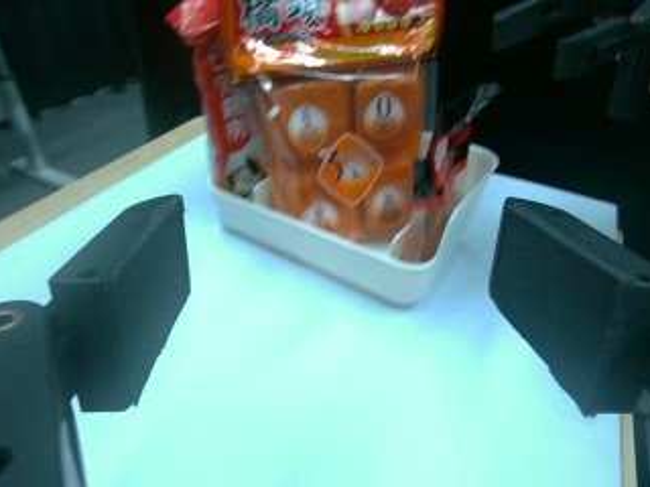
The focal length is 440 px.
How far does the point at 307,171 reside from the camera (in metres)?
0.37

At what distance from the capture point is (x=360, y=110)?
368 millimetres

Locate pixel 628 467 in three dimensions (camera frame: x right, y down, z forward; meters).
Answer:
(0.181, 0.134, 0.266)

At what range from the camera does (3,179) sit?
5.647ft

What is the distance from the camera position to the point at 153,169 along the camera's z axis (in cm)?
52.6

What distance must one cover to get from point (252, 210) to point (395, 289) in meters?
0.14

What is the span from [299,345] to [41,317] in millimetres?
272

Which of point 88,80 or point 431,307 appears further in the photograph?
point 88,80

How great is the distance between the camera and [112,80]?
8.004 ft

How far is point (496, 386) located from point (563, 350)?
0.812ft

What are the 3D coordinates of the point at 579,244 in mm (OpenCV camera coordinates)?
(48, 0, 84)

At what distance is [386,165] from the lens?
393 millimetres

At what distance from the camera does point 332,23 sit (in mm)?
343

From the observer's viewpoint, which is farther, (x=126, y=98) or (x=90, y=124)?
(x=126, y=98)

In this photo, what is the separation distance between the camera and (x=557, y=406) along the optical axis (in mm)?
300

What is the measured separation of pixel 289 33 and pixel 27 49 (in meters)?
2.26

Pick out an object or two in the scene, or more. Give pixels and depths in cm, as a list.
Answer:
- tray [340, 268]: 36.8 cm
- bag [340, 130]: 36.8 cm

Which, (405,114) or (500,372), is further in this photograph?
(405,114)
